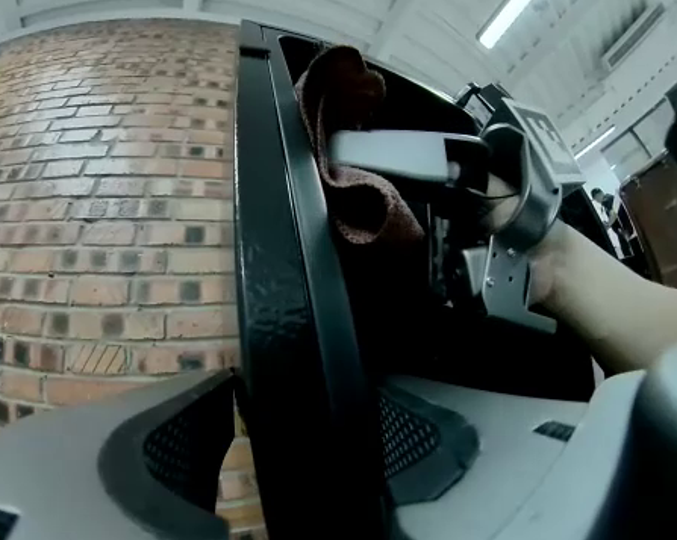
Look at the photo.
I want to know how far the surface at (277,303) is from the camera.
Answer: 0.087 m
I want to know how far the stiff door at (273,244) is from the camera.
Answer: 0.093 m
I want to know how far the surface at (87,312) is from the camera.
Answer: 0.245 m
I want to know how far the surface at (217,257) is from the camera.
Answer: 0.391 m
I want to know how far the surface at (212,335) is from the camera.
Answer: 0.346 m
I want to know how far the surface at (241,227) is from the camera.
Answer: 0.089 m
